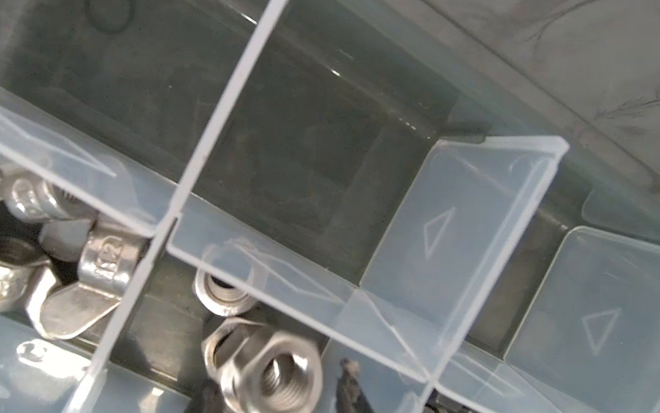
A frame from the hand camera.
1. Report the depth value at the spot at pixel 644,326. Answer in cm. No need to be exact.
14 centimetres
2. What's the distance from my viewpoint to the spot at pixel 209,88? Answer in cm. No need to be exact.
12 centimetres
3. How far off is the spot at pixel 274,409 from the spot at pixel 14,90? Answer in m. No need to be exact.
0.12 metres
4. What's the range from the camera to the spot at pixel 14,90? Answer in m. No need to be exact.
0.10 metres
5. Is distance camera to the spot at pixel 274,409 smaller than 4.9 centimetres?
No
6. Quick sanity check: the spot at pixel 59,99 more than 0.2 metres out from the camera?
No
